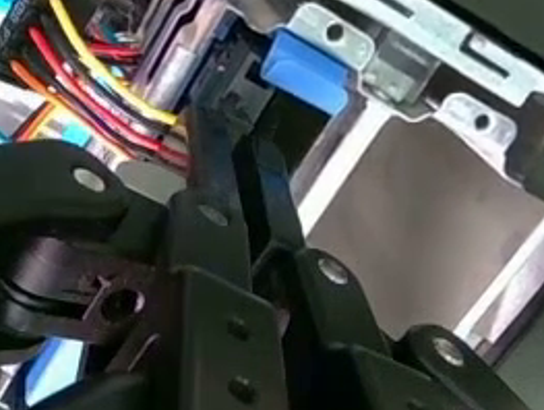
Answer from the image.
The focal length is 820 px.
The range from the camera to the spot at pixel (398, 301) is 24.8 centimeters.
The distance separating the spot at pixel (121, 249) and the spot at pixel (249, 52) is roughly 6.2 centimeters.
From the lens, the spot at pixel (249, 52) is about 16.1 centimeters away.
Measured point to point, the spot at pixel (106, 386) and the spot at pixel (129, 272) are 3.0 centimeters apart.
The 3D distance between the spot at pixel (398, 301) and the spot at pixel (207, 309) comes to 16.1 centimeters.
The extra depth of the spot at pixel (129, 272) over the spot at pixel (106, 386) is 2.8 centimeters.
